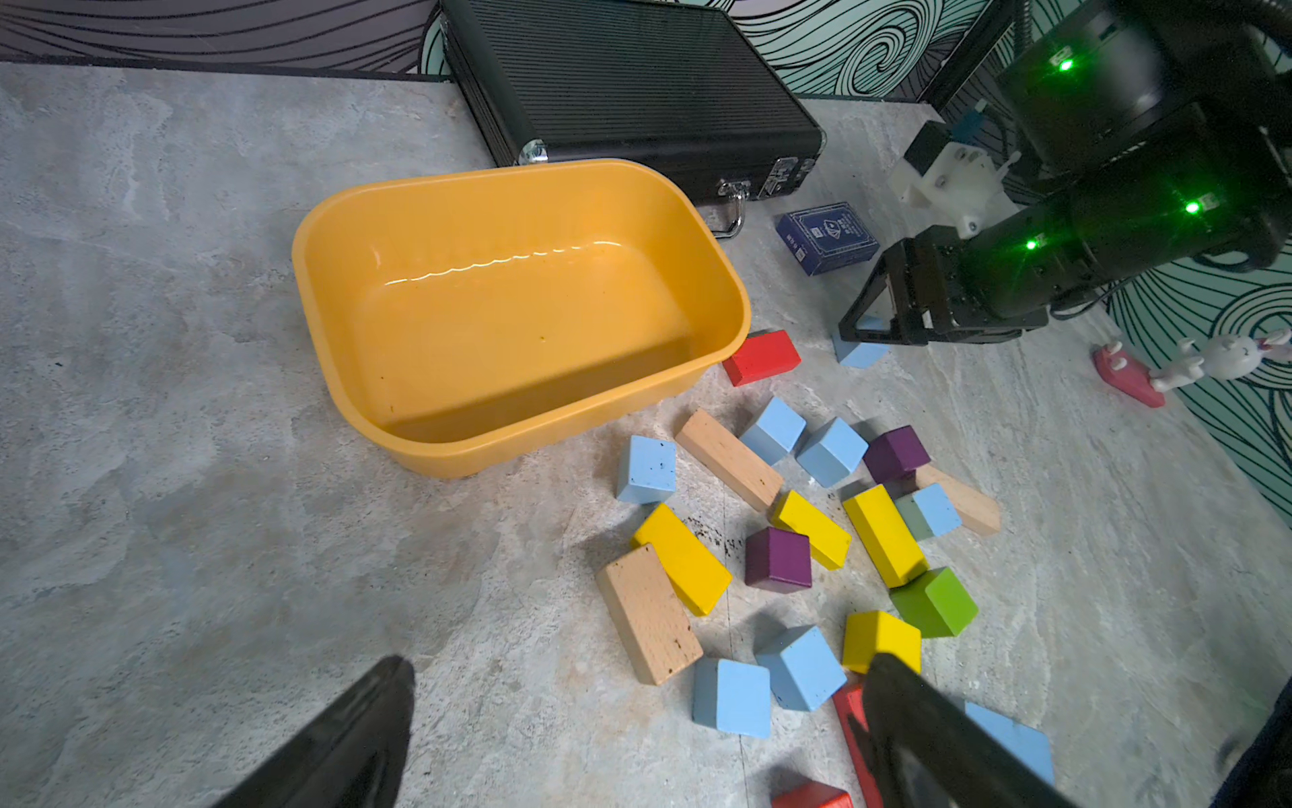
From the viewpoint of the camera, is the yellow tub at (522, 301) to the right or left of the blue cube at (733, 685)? Left.
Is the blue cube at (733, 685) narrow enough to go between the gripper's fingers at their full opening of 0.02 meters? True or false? False.
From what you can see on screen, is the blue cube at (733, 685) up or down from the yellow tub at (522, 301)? Down.
